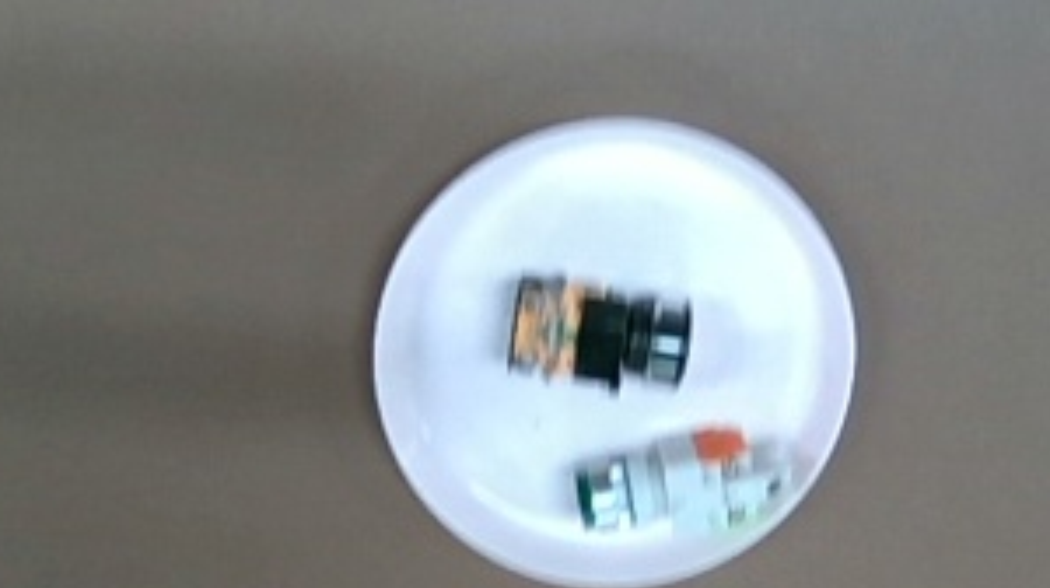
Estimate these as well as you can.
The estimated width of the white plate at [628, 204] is 7.2 in.
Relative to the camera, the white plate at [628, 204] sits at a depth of 20.1 in.
